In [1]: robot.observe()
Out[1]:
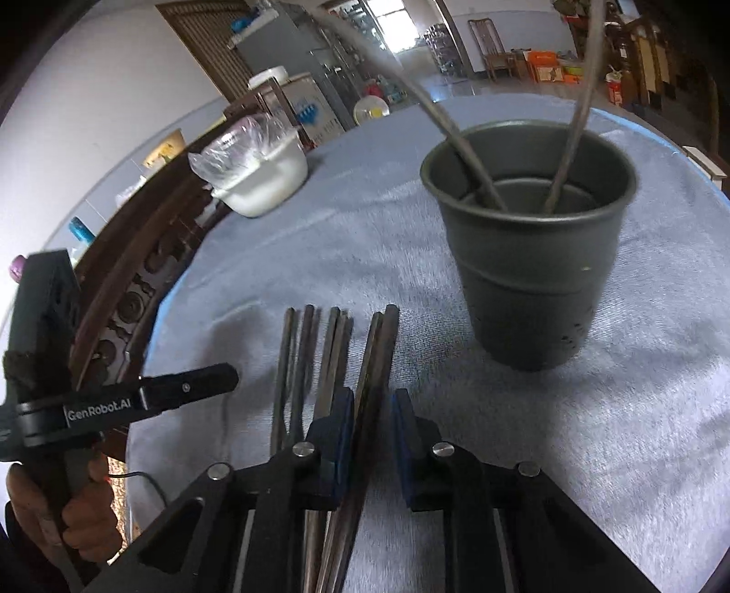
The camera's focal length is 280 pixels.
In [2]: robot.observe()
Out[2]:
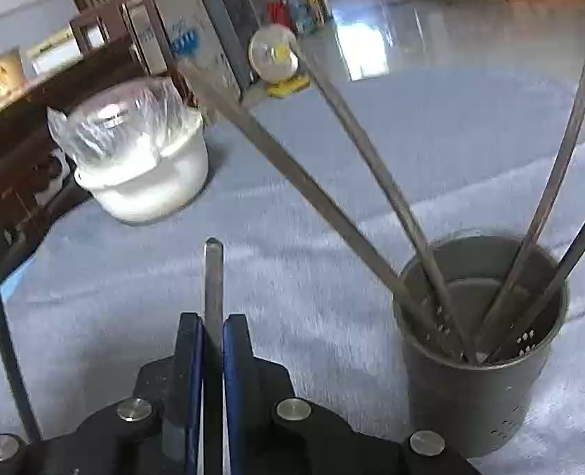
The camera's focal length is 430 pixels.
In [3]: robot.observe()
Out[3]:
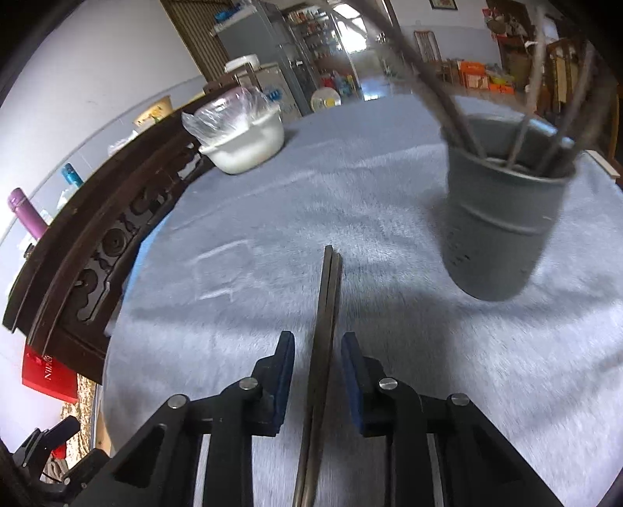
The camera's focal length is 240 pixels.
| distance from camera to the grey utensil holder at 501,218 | 8.4 cm |
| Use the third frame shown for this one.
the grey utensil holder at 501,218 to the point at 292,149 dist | 40.5 cm |
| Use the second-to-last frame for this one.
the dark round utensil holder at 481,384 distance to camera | 15.6 cm |
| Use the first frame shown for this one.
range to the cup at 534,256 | 6.7 cm |
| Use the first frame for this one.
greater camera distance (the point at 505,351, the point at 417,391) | The point at 417,391 |
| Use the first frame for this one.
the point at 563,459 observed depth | 9.6 cm |
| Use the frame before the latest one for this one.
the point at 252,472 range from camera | 6.8 cm |
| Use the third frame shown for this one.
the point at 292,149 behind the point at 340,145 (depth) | 6.0 cm |
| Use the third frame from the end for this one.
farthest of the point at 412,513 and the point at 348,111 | The point at 348,111 |
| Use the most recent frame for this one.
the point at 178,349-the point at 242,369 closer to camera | The point at 242,369 |
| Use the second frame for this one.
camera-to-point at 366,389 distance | 26.1 cm |
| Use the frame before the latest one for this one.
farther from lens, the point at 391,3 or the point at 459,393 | The point at 391,3 |
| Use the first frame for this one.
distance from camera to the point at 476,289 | 10.3 cm |
